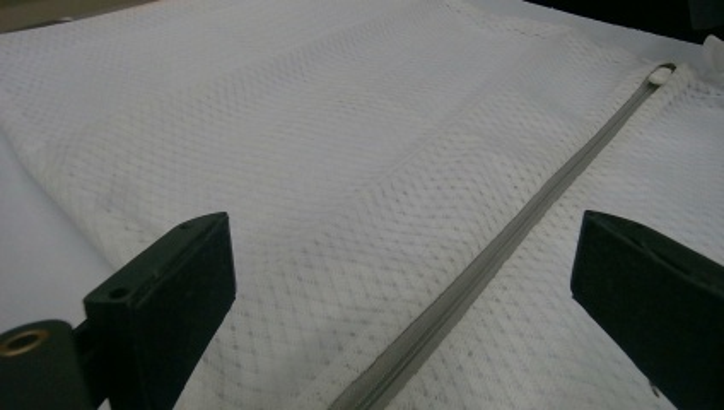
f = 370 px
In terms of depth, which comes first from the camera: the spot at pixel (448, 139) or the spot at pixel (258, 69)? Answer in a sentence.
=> The nearer to the camera, of the spot at pixel (448, 139) and the spot at pixel (258, 69), is the spot at pixel (448, 139).
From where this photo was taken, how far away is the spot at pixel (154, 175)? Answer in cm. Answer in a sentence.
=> The camera's distance to the spot at pixel (154, 175) comes out to 20.3 cm.
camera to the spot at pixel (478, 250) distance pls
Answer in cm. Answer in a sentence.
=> As far as I can tell, the spot at pixel (478, 250) is 16.8 cm from the camera.
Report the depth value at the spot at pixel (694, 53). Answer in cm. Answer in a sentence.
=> Along the camera's viewing axis, the spot at pixel (694, 53) is 30.3 cm out.
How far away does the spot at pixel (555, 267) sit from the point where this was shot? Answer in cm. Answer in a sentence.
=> The range from the camera to the spot at pixel (555, 267) is 16.3 cm.
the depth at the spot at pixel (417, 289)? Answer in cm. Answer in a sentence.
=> The depth of the spot at pixel (417, 289) is 15.4 cm.
